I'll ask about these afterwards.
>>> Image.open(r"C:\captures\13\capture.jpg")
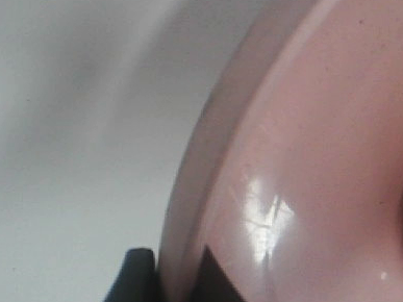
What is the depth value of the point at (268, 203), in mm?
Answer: 129 mm.
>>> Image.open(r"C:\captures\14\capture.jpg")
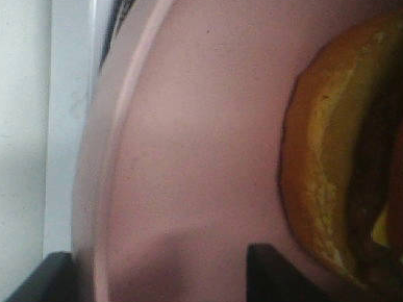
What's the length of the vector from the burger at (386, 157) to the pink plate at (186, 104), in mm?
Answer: 66 mm.
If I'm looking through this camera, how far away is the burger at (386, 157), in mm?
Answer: 168 mm.
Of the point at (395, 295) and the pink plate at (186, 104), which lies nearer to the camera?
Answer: The pink plate at (186, 104).
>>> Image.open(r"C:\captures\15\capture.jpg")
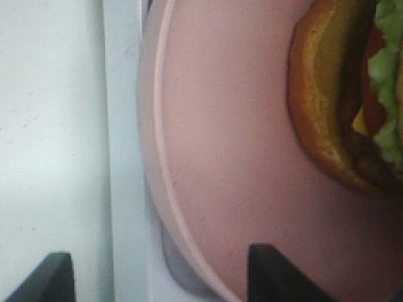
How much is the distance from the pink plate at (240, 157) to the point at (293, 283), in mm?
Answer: 127 mm.
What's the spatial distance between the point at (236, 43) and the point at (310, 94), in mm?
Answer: 38 mm.
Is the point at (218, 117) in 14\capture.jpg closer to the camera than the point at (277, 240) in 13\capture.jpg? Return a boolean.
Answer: False
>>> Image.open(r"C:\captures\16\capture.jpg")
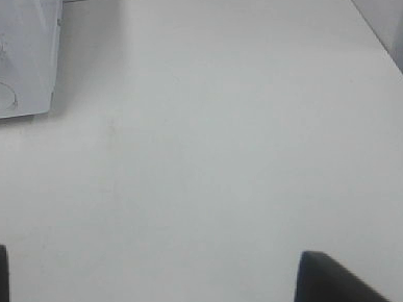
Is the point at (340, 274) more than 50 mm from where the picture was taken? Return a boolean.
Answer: True
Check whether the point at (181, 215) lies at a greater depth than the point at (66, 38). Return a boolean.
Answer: False
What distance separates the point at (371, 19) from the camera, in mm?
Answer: 619 mm.
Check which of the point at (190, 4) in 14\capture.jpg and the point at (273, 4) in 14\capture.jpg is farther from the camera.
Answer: The point at (273, 4) in 14\capture.jpg.
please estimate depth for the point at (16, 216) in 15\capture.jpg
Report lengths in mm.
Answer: 219 mm.
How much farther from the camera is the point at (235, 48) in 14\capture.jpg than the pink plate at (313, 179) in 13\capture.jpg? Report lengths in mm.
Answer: 26 mm.
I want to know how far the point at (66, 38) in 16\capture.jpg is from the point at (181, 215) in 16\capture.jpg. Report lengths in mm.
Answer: 302 mm.
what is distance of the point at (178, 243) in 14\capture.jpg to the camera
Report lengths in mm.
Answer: 155 mm.
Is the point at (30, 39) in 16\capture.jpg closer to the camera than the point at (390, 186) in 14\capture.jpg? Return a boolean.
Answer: False
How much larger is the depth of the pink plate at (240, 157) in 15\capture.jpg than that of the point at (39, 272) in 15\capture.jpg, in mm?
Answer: 130 mm.
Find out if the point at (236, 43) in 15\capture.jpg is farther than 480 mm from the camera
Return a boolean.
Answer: False
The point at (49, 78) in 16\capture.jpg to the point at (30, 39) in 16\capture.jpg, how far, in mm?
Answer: 61 mm.
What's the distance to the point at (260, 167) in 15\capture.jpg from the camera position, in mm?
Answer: 236 mm.
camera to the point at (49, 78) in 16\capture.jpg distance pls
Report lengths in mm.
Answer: 505 mm.
